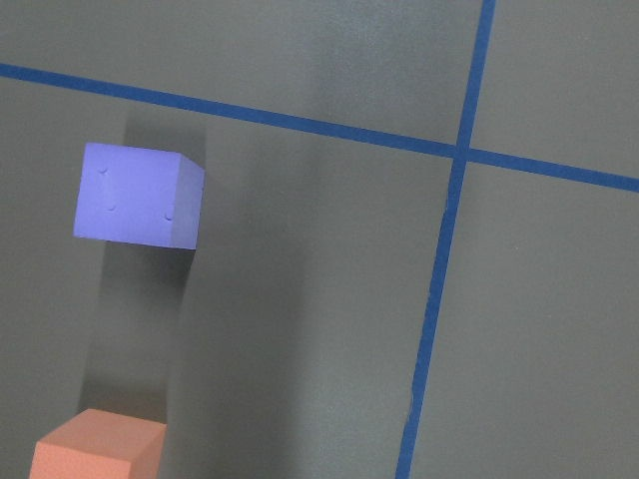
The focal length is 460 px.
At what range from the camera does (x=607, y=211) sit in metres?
0.347

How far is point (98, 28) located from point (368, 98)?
21.6 cm

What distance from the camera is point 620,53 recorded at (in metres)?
0.350

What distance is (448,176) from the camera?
34.9cm

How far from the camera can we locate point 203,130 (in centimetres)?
35.2

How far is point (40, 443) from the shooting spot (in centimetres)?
28.1

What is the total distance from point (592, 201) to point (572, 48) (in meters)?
0.118

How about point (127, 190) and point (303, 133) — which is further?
point (303, 133)

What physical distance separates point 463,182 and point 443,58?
0.315 feet

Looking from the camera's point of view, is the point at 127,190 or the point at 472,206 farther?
the point at 472,206

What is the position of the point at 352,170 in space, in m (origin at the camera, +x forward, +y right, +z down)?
(0.350, 0.025, -0.051)

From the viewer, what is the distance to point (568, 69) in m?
0.350

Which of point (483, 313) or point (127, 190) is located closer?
point (127, 190)

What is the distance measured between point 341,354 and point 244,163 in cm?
16.3

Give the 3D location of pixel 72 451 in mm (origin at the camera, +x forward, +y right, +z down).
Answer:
(280, -151, 131)

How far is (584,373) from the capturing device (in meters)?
0.343

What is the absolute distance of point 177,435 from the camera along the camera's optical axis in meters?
0.344

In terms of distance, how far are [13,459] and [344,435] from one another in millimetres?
251

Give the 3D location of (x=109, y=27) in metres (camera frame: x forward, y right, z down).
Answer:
(0.355, -0.163, -0.163)

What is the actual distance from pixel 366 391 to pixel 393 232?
0.398 ft

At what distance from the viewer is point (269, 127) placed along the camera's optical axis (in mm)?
351
